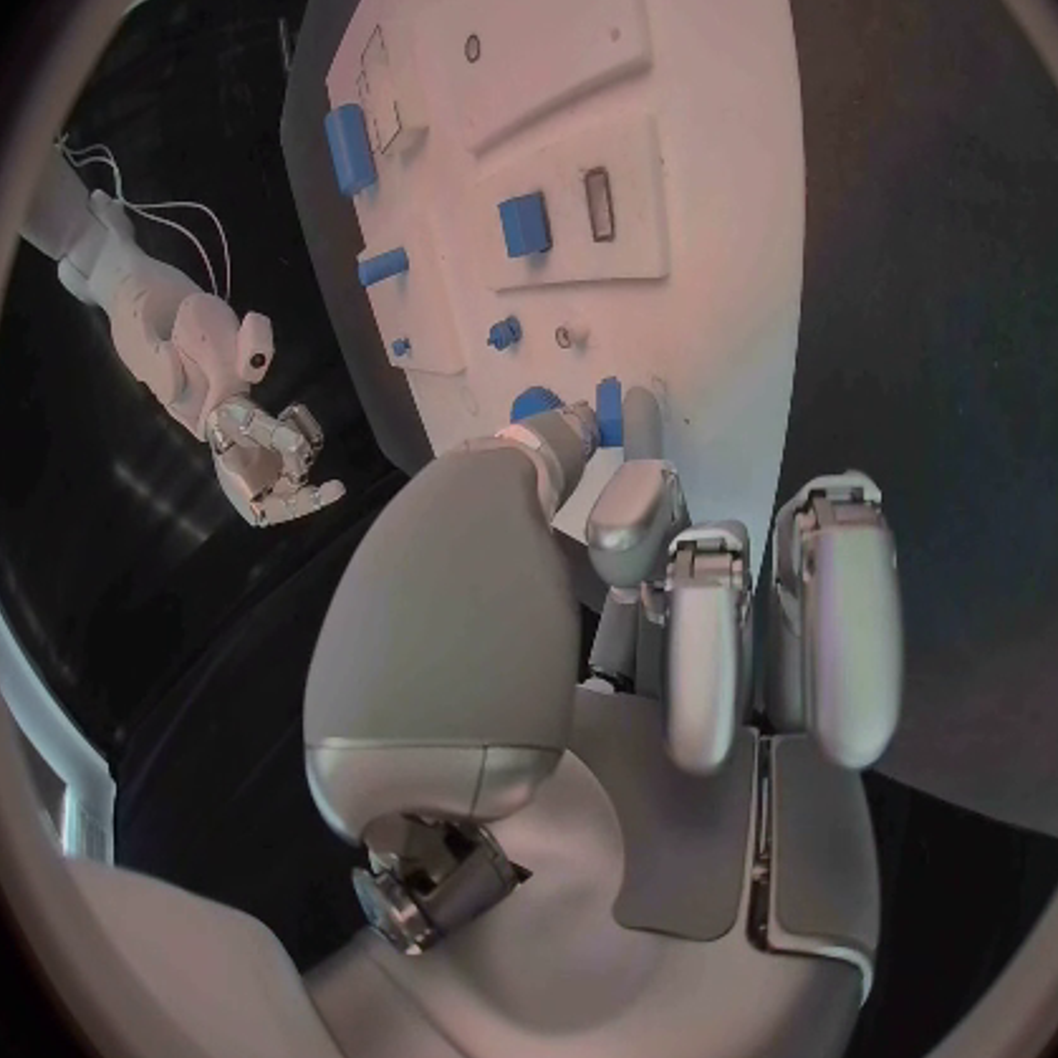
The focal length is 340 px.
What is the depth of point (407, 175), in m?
0.196
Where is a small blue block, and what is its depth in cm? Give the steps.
Location: (526, 225)
Opposite edges: (519, 198), (530, 253)
Span in pixels = √((530 - 519)² + (253 - 198)²) = 56 px
True span ≈ 2.1 cm
Depth = focal length × true span / span in pixels = 340 × 2.1 / 56 = 12.8 cm
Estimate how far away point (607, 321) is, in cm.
16.3
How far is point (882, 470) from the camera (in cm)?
10.5
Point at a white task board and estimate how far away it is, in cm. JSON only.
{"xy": [708, 299], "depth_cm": 12.5}
